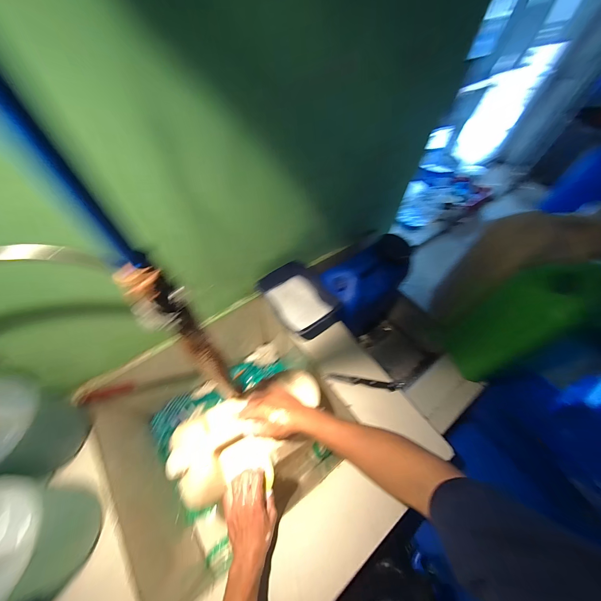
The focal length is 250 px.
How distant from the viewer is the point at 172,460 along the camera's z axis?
0.510m

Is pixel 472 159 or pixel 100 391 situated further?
pixel 472 159

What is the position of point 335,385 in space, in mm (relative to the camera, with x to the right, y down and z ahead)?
(87, 214, 634)

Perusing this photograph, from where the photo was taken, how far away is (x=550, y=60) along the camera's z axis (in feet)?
4.261

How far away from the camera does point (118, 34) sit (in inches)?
11.35

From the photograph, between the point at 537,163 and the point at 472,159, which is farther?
the point at 472,159

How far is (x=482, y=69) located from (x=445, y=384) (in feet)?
3.940

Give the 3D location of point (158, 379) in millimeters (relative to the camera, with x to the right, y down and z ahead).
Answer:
(-410, 227, 730)

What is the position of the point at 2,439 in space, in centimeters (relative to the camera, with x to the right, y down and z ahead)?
(-45.5, 21.2, 38.5)

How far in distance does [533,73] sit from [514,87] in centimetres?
10.8

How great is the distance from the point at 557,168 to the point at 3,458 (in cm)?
216.7

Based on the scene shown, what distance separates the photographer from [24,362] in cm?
44.3

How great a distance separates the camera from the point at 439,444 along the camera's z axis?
22.37 inches

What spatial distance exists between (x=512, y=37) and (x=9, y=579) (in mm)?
1872

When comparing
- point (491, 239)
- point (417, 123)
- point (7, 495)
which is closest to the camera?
point (7, 495)

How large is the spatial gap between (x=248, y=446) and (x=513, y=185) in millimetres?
1997

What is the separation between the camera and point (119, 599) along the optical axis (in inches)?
16.36

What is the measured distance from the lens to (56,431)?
0.494m

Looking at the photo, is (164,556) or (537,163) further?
(537,163)

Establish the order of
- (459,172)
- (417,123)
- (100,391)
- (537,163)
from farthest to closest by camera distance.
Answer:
(537,163), (459,172), (417,123), (100,391)

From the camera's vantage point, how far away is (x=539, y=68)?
1346 millimetres

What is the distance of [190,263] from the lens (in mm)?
545

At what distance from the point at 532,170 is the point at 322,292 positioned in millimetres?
1568
